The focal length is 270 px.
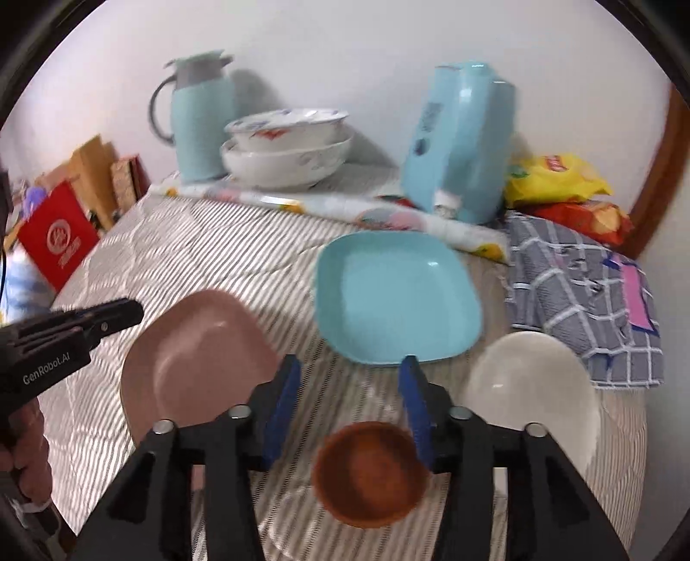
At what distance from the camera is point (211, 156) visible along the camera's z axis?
14.51 inches

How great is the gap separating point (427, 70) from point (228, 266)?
0.41 m

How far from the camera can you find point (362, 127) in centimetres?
39.9

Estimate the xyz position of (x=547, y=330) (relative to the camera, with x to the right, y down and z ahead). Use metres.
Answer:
(0.175, 0.032, 0.188)

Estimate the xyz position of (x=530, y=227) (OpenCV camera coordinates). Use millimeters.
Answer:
(194, -72, 232)

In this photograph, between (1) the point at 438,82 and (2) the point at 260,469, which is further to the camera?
(1) the point at 438,82

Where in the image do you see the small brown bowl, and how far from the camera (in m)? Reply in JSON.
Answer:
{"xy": [368, 474], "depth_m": 0.155}

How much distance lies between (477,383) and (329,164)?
0.30 m

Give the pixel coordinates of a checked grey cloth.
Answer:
(581, 294)

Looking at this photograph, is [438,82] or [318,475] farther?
[438,82]

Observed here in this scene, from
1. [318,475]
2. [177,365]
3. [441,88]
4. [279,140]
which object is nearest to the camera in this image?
[318,475]

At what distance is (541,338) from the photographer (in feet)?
0.53

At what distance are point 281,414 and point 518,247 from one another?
10.70 inches

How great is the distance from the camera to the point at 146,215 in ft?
1.14

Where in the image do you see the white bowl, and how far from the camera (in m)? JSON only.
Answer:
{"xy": [535, 388], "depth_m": 0.170}

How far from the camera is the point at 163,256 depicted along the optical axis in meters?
0.29

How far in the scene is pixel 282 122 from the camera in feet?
1.26

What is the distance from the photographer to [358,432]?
0.511 ft

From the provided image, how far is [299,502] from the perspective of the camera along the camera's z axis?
0.14 metres

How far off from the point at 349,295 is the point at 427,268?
3.44 inches

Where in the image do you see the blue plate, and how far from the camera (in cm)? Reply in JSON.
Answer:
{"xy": [397, 302], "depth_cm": 24.4}
